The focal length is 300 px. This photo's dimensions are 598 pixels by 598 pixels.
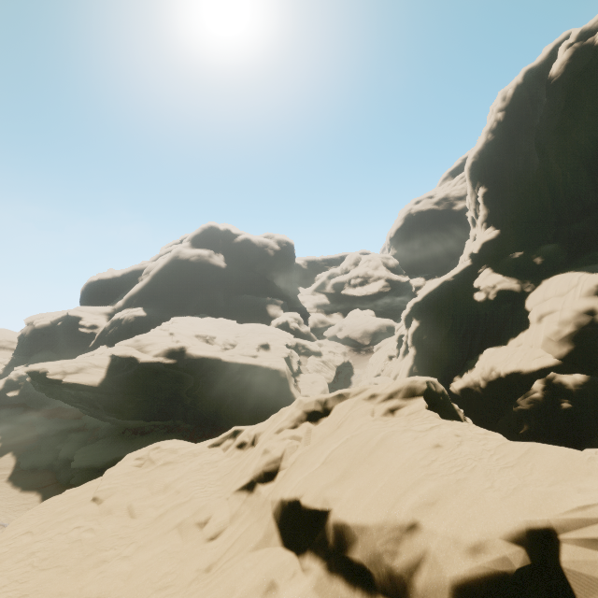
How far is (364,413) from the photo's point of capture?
12.2 m

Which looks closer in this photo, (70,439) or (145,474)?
(145,474)

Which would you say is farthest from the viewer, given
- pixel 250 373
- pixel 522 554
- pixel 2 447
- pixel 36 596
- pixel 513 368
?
pixel 2 447

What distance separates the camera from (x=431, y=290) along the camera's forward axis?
3784 cm

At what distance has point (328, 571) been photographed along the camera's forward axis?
24.2ft

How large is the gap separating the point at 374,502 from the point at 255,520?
195 inches

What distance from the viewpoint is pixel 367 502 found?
24.8ft

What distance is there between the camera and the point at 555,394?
77.0 ft

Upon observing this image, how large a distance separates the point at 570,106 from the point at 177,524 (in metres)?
43.8

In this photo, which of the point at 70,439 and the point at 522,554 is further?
the point at 70,439

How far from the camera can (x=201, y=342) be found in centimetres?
4428

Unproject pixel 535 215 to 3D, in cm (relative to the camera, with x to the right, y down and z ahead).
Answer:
(2733, -965, 3450)

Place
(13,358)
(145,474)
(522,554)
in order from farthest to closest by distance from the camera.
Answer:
(13,358)
(145,474)
(522,554)

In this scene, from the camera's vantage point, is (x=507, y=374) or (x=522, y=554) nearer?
(x=522, y=554)

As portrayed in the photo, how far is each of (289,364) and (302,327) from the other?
839 inches

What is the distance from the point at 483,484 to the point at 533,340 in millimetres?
26041

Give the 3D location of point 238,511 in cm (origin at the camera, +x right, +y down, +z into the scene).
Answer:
(-219, 771, 1084)

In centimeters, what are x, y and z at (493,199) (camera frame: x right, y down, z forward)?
(2360, -1205, 3622)

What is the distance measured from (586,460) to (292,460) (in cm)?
847

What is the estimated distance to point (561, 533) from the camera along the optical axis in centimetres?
534

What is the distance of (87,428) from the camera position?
4925cm

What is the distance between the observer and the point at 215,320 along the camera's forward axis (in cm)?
5928

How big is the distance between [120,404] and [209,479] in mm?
32635
